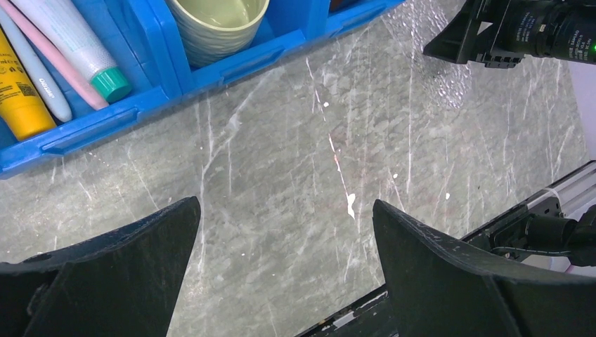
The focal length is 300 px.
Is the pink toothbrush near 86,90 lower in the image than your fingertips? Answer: No
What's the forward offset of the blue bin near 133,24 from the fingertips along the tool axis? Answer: 14.6 centimetres
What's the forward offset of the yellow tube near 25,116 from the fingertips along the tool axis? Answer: 10.2 centimetres
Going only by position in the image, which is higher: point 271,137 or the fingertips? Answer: Point 271,137
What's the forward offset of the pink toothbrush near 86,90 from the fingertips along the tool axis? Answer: 14.5 centimetres
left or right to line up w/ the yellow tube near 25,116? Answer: Left
